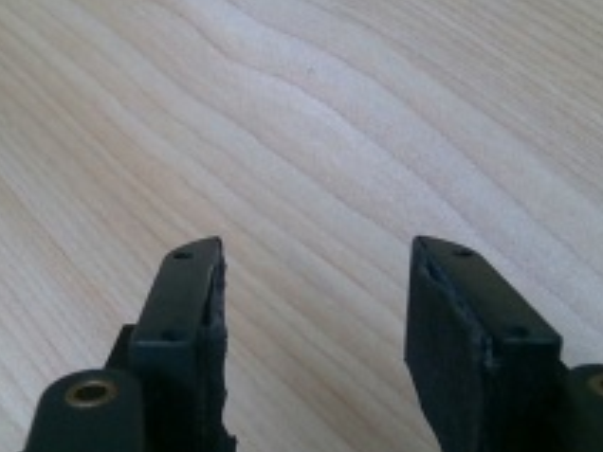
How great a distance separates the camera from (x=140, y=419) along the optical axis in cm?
6.2

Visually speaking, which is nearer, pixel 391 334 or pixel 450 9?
pixel 391 334

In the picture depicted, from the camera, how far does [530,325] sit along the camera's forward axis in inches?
2.89

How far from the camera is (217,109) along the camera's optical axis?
17.1 cm

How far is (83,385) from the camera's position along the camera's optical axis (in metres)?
0.067

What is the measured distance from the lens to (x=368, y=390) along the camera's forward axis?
14.3 centimetres

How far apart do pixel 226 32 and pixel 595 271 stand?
117 mm

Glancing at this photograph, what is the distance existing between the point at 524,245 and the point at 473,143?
30mm

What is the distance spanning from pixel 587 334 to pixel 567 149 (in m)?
0.047

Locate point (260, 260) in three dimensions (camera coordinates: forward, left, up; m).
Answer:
(0.155, 0.011, -0.009)

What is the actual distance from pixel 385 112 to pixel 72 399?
12.3 cm

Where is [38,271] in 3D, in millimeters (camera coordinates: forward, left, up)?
(157, 69, -12)

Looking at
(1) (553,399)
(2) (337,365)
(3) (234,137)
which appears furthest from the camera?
(3) (234,137)

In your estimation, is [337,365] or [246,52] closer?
[337,365]

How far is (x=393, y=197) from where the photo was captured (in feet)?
0.522

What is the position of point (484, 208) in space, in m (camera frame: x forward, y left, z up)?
(0.157, -0.045, 0.004)

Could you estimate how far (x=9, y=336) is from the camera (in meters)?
0.151

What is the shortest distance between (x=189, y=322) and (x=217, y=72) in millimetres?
115

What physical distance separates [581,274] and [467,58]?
0.065 m

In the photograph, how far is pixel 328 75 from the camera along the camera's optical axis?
172 millimetres

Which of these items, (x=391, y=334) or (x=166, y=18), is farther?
(x=166, y=18)

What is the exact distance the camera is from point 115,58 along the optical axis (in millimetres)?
178

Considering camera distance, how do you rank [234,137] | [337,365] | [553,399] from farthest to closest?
[234,137]
[337,365]
[553,399]
